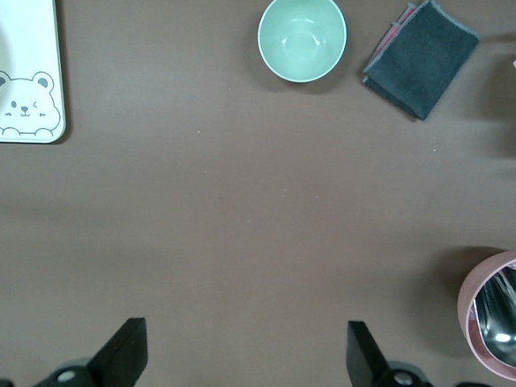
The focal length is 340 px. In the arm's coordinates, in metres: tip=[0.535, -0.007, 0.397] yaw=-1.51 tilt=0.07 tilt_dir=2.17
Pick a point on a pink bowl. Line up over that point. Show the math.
Pink bowl: at (492, 264)
Spot straight below the gripper: (278, 203)
Gap right in the image ~ 0.304 m
Gap up in the image ~ -0.077 m
Image right, in the arm's axes = (cos(yaw), sin(yaw)) = (cos(-1.51), sin(-1.51)) = (0.061, -0.998)
Image up, in the arm's axes = (-sin(yaw), cos(yaw)) = (0.998, 0.061)
Move = gap right * image right + gap up * image up = 0.304 * (0.061, -0.998) + (-0.077) * (0.998, 0.061) = (-0.058, -0.308) m
Target = tip + move = (0.535, -0.007) + (-0.058, -0.308) = (0.477, -0.315) m
Distance to move = sqrt((-0.058)**2 + (-0.308)**2) = 0.313 m
Lined up already (within 0.02 m)? 0.313 >= 0.02, so no
